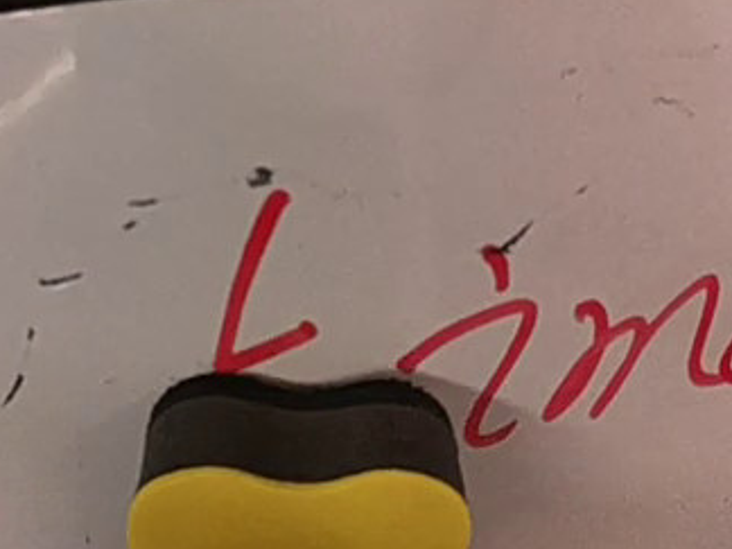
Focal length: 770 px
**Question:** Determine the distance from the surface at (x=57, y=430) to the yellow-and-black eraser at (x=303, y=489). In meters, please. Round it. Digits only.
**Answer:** 0.04

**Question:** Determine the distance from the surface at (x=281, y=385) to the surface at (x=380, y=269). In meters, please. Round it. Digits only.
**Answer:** 0.02

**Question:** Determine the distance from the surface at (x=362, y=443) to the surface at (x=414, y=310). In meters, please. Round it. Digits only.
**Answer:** 0.02

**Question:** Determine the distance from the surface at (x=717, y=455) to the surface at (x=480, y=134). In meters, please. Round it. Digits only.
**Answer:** 0.08

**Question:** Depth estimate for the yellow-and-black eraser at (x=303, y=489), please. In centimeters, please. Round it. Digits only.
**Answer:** 8

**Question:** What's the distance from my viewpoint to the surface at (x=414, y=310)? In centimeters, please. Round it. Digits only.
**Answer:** 9

